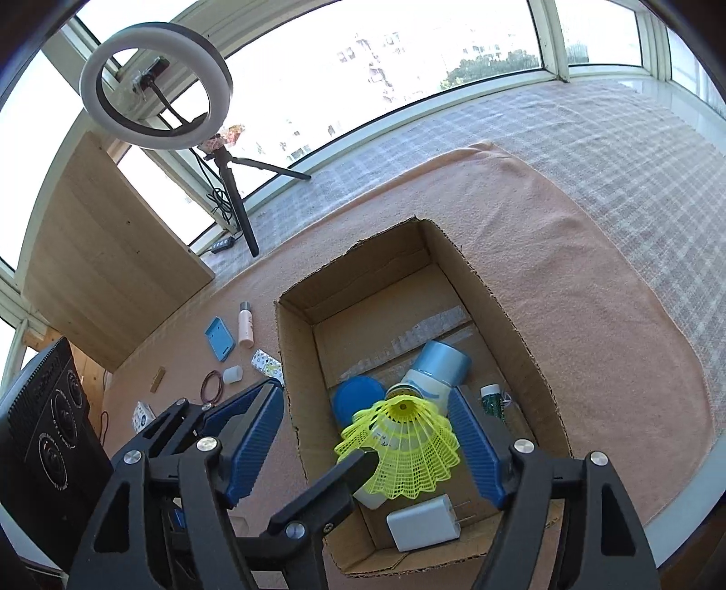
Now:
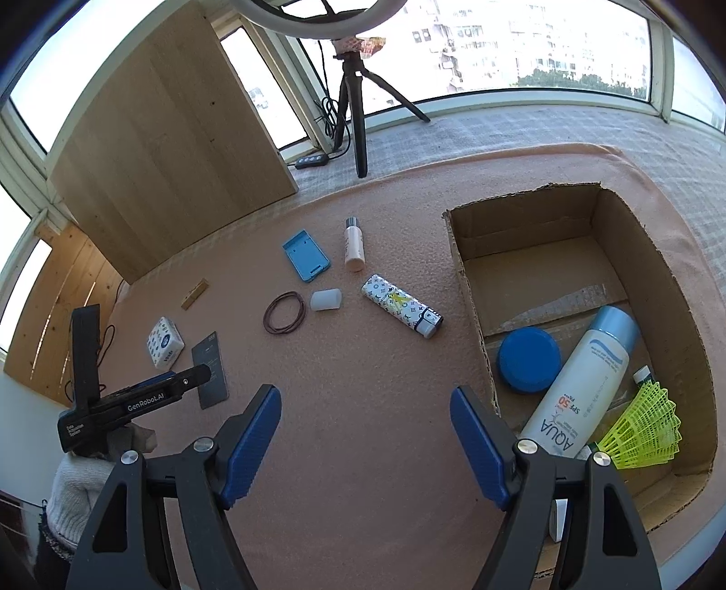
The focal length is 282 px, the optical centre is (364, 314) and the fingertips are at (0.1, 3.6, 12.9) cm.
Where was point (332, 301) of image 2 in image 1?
[234, 376]
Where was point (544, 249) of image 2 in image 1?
[383, 294]
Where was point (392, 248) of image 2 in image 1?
[271, 322]
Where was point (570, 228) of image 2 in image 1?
[406, 265]
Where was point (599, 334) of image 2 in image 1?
[415, 374]
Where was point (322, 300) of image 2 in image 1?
[229, 376]
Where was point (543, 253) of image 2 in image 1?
[382, 299]
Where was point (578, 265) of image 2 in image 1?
[415, 300]
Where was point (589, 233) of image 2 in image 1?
[431, 262]
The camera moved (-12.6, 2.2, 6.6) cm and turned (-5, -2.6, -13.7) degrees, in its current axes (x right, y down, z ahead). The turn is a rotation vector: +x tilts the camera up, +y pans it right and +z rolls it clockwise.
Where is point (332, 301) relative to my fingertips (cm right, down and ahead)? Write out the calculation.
Same point in image 1: (234, 376)
Lens distortion: too large to triangulate
Depth by eye ≈ 26.1 cm
Right of the camera = (x - centre x) × depth / focal length = (332 - 364) × 26.1 / 282 = -3.0 cm
Down from the camera = (y - centre y) × depth / focal length = (301 - 314) × 26.1 / 282 = -1.2 cm
Offset = (right, down, depth) - fingertips = (-3.0, -1.2, 26.1) - (0.1, 3.6, 12.9) = (-3.1, -4.8, 13.2) cm
Between the fingers? no
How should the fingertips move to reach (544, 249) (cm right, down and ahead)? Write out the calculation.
Same point in image 1: (383, 294)
Lens distortion: too large to triangulate
Depth by eye ≈ 21.5 cm
Right of the camera ≈ 16.5 cm
Down from the camera ≈ -6.0 cm
Offset = (right, down, depth) - fingertips = (16.5, -6.0, 21.5) - (0.1, 3.6, 12.9) = (16.4, -9.6, 8.6) cm
Between the fingers? no
